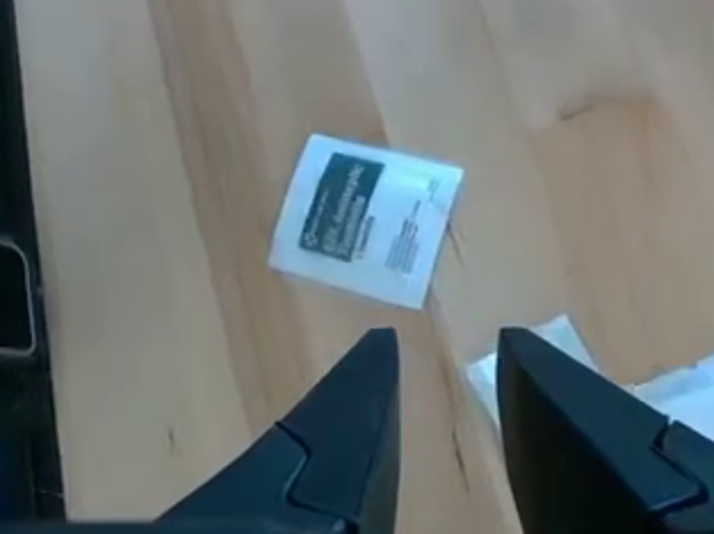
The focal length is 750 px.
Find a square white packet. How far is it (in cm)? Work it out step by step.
Pixel: (368, 197)
Edge pixels: (287, 194), (440, 240)
Span in the image = √((440 - 287)² + (240 - 194)²) = 160 px
Actual span ≈ 5.7 cm
Depth = focal length × actual span / span in the image = 750 × 5.7 / 160 = 26.7 cm
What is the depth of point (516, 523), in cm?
21.3
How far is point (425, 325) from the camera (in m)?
0.24
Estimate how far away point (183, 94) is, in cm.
28.7
